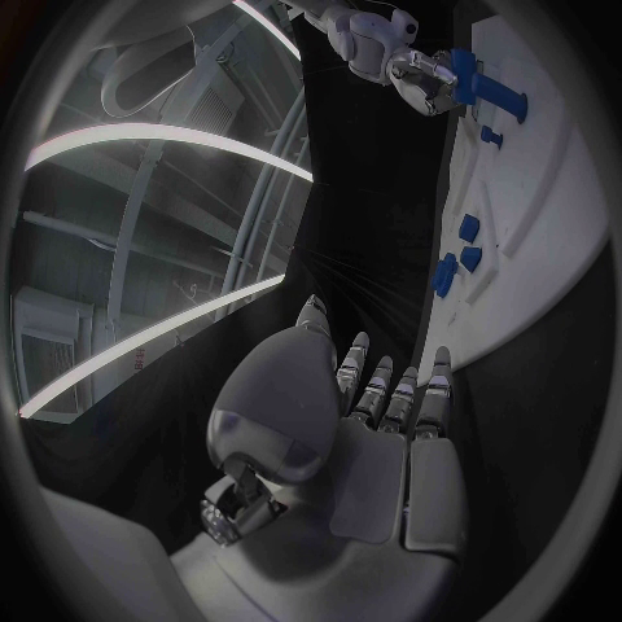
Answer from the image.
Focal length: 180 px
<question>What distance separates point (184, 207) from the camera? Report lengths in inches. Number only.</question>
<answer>62.9</answer>
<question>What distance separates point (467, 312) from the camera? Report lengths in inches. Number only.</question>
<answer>4.2</answer>
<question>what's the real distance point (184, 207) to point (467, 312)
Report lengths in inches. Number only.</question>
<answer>94.2</answer>
